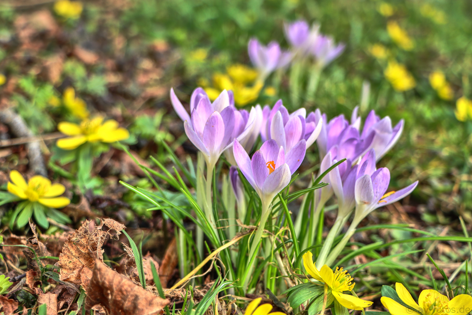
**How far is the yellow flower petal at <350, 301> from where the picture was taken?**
Its depth is about 220 millimetres.

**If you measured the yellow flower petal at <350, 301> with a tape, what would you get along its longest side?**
I'd guess 19 millimetres.

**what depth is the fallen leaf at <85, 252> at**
Somewhere near 255 millimetres.

